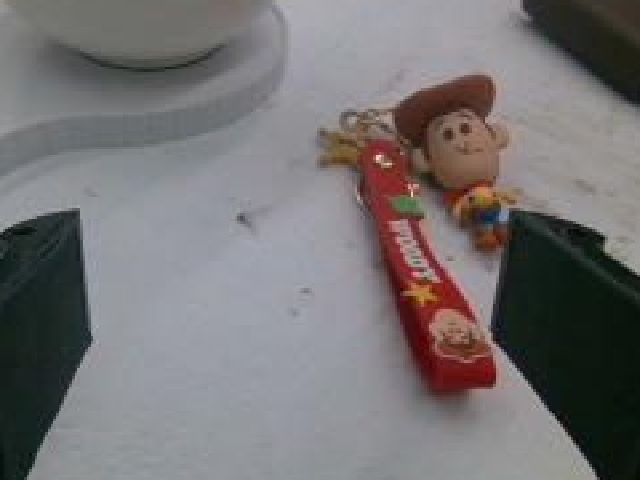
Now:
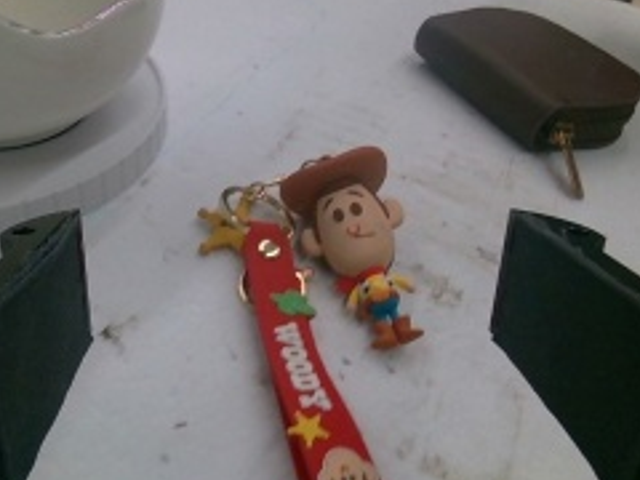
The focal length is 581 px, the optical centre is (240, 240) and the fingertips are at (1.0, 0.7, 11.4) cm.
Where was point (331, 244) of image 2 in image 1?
[440, 159]
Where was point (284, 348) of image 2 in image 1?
[397, 236]
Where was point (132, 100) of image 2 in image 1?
[259, 37]
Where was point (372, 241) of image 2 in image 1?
[479, 156]
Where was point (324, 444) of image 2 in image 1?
[434, 305]
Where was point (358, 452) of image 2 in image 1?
[464, 314]
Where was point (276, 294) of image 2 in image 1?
[389, 196]
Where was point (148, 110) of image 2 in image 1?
[273, 47]
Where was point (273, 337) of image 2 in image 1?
[387, 227]
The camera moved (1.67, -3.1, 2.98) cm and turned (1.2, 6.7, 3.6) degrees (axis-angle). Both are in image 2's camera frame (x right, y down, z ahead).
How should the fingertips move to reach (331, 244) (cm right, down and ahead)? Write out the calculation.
Match in image 1: (440, 159)
Lens distortion: small
With the camera's turn undone = (440, 159) rotated by (-1.2, -6.7, -3.6) degrees = (361, 164)
Parallax in y = 164 - 244 = -80 px
Pixels from centre = 164 - 240 = -76 px
Depth = (focal length * move down - pixels from centre * move ahead) / parallax = (581 * (-3.1) - (-76) * 2.98) / (-80) = (-1801.1 - (-226.48)) / (-80) = -1574.62 / (-80) = 19.7 cm
Right of the camera = (x - centre x) * depth / focal length = (331 - 240) * 19.7 / 581 = 3.1 cm
Down from the camera = (y - centre y) * depth / focal length = (244 - 240) * 19.7 / 581 = 0.1 cm
From the fingertips = (right, down, depth) - fingertips = (3.1, 0.1, 19.7) - (1.0, 0.7, 11.4) = (2.1, -0.6, 8.3) cm
Between the fingers? no
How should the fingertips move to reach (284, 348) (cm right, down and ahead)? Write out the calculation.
Match in image 1: (397, 236)
Lens distortion: small
With the camera's turn undone = (397, 236) rotated by (-1.2, -6.7, -3.6) degrees = (326, 241)
Parallax in y = 241 - 348 = -107 px
Pixels from centre = 241 - 240 = 1 px
Depth = (focal length * move down - pixels from centre * move ahead) / parallax = (581 * (-3.1) - 1 * 2.98) / (-107) = (-1801.1 - 2.98) / (-107) = -1804.08 / (-107) = 16.9 cm
Right of the camera = (x - centre x) * depth / focal length = (284 - 240) * 16.9 / 581 = 1.3 cm
Down from the camera = (y - centre y) * depth / focal length = (348 - 240) * 16.9 / 581 = 3.1 cm
From the fingertips = (right, down, depth) - fingertips = (1.3, 3.1, 16.9) - (1.0, 0.7, 11.4) = (0.3, 2.4, 5.5) cm
Between the fingers? no
